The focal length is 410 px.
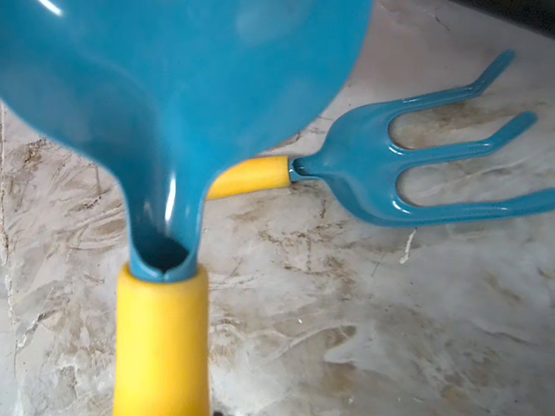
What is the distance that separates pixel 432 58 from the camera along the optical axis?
0.898 ft

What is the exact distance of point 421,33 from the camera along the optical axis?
282 millimetres

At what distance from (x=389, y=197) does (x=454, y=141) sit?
0.151 feet

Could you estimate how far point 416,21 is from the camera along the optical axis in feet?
0.938

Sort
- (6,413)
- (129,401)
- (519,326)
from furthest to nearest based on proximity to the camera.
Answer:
(6,413), (519,326), (129,401)

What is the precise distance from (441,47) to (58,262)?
0.280 meters

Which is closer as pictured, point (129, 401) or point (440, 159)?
point (129, 401)

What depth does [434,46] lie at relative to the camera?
0.277 m

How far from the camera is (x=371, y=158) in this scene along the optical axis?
247mm

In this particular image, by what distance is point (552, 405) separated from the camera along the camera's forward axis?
0.667 ft

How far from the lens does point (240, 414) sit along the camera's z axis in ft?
0.714

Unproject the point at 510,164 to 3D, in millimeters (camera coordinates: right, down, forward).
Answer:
(109, -20, 243)

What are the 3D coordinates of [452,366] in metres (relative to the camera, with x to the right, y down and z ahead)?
(0.073, 0.066, 0.213)

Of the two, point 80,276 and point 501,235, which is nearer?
point 501,235

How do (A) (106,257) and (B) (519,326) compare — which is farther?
(A) (106,257)

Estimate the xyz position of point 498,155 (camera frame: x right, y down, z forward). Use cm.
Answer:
(10.4, -2.5, 24.6)

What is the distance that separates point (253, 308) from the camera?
0.777 feet

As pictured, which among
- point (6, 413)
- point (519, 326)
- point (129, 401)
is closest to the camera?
point (129, 401)

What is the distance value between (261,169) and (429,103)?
9.6 centimetres

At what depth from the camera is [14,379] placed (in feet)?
0.799

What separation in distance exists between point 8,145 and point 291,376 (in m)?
0.305

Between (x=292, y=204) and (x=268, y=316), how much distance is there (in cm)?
6.3

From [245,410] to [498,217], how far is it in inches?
5.92
